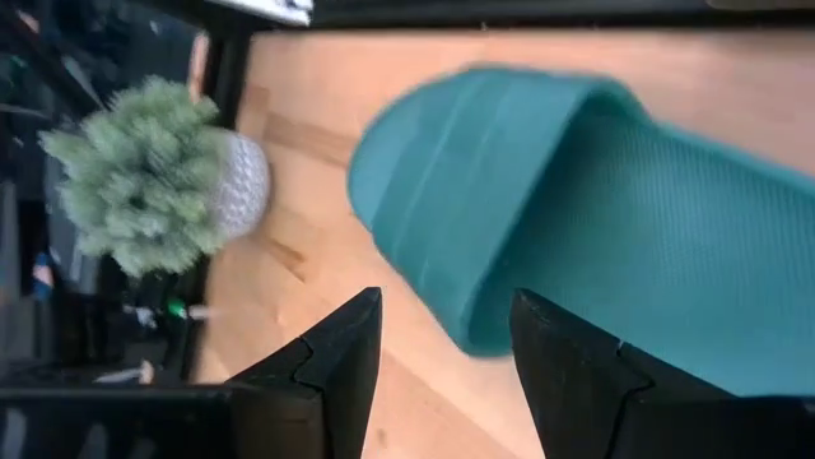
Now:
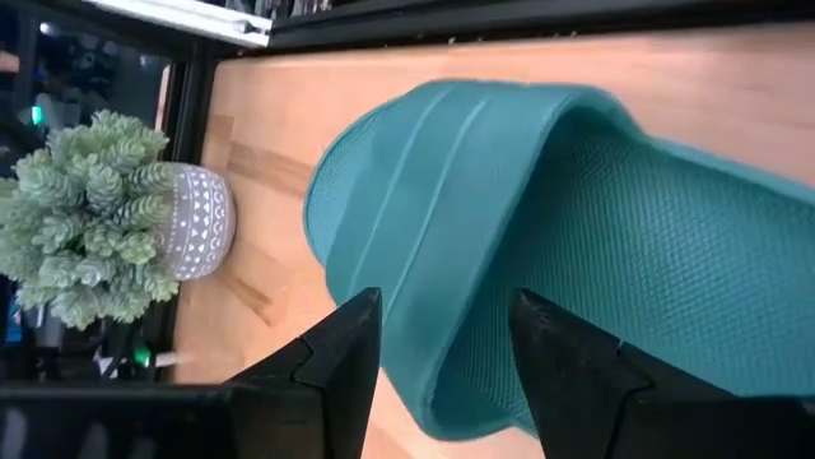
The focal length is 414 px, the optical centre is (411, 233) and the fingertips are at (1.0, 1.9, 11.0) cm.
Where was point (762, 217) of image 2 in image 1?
[760, 200]
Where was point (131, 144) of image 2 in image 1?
[186, 111]
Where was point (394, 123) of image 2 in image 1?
[434, 104]
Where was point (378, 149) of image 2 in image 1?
[421, 127]
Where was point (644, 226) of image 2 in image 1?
[653, 200]
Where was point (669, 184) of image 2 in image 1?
[677, 164]
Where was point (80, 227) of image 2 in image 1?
[142, 184]
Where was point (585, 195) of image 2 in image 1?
[599, 166]
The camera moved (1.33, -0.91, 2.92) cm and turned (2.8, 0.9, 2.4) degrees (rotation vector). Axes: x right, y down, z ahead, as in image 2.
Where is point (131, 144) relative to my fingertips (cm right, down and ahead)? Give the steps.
In image 1: (186, 111)
Lens distortion: small
Without the rotation = (186, 111) rotated by (-2.8, -0.9, -2.4) degrees = (176, 141)
Shift in x = 176 − 131 = 45 px
Pixels from centre = 176 − 411 = -235 px
Depth = (focal length × move right − pixels from centre × move ahead) / shift = (414 × 1.33 − (-235) × 2.92) / 45 = (550.62 − (-686.2)) / 45 = 1236.82 / 45 = 27.5 cm
Right of the camera ≈ -18.8 cm
Down from the camera ≈ -6.0 cm
Offset = (right, down, depth) − fingertips = (-18.8, -6.0, 27.5) − (1.0, 1.9, 11.0) = (-19.8, -7.9, 16.5) cm
Would the fingertips close on that exact spot? no
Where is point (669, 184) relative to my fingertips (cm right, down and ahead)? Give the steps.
In image 1: (677, 164)
Lens distortion: small, but the parallax is too slight for a reliable depth
Depth by eye ≈ 11.6 cm
Right of the camera = (x − centre x) × depth / focal length = (669 − 411) × 11.6 / 414 = 7.2 cm
Down from the camera = (y − centre y) × depth / focal length = (184 − 233) × 11.6 / 414 = -1.4 cm
Offset = (right, down, depth) − fingertips = (7.2, -1.4, 11.6) − (1.0, 1.9, 11.0) = (6.2, -3.3, 0.6) cm
Would the fingertips close on that exact spot? no
